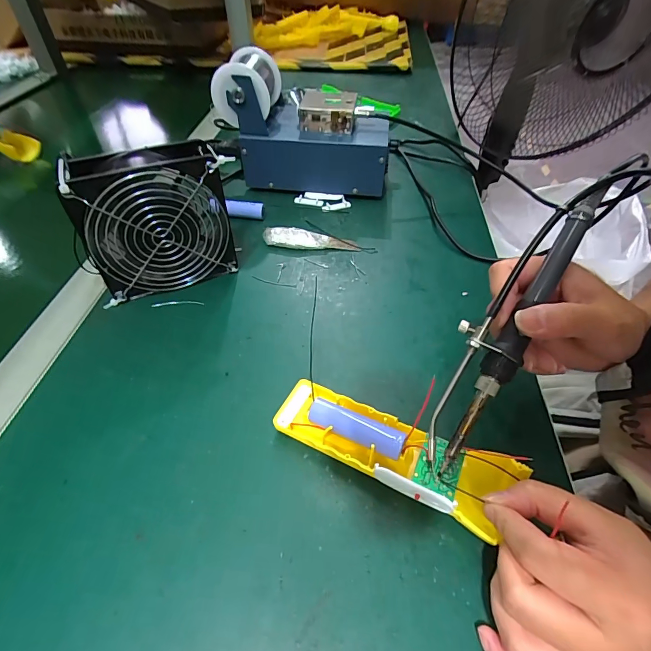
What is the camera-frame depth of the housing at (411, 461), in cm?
25.1
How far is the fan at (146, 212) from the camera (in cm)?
34.3
